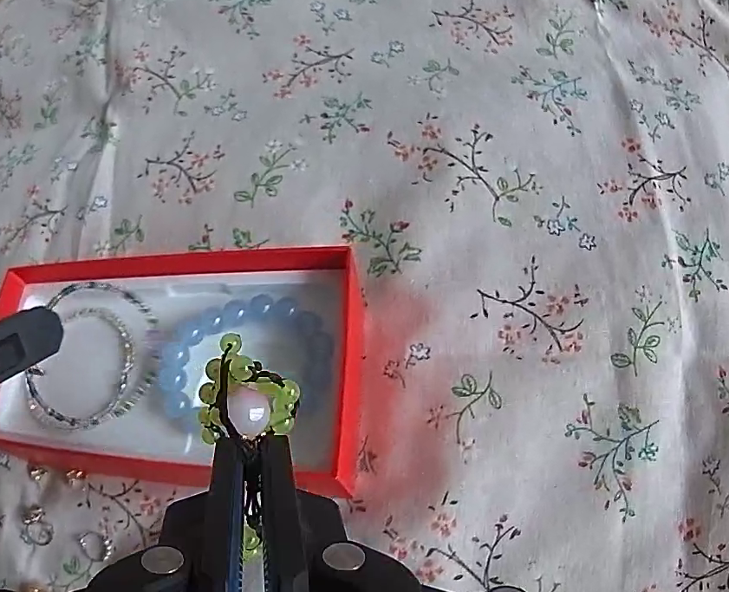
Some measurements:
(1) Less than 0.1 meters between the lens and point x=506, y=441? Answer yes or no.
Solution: no
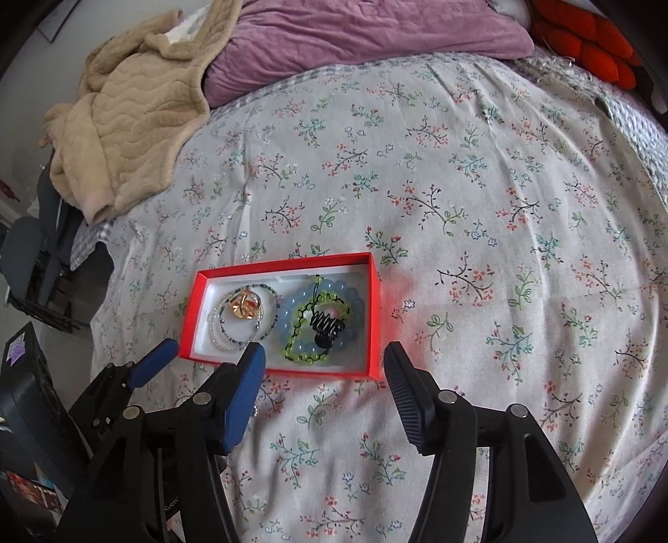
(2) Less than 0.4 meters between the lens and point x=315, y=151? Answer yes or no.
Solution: yes
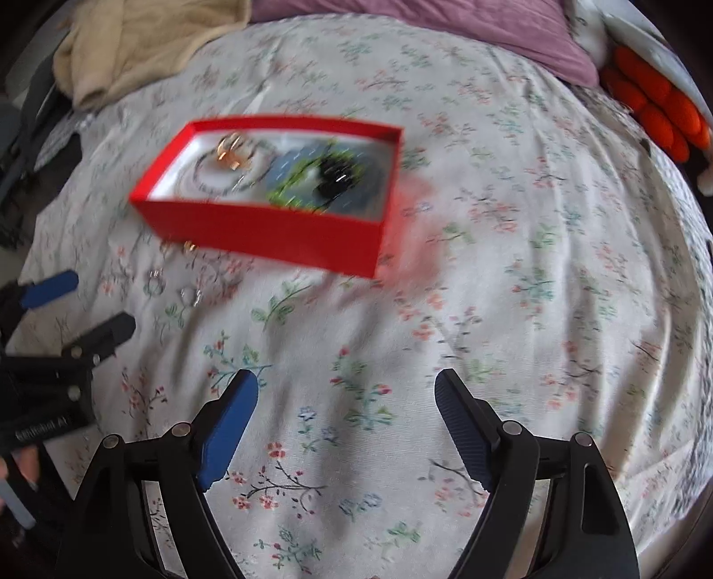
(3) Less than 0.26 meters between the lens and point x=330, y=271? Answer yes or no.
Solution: yes
